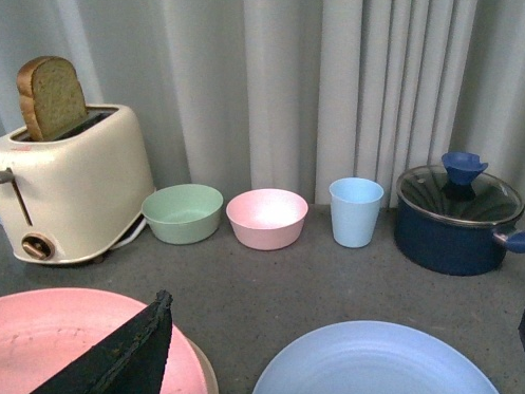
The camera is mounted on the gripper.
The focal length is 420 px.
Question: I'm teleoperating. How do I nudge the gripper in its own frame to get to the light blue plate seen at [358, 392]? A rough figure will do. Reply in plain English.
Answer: 4 centimetres right, 27 centimetres down and 18 centimetres forward, relative to the hand.

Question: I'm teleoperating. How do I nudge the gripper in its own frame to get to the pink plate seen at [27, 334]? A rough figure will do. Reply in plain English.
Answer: 26 centimetres left, 21 centimetres down and 19 centimetres forward, relative to the hand.

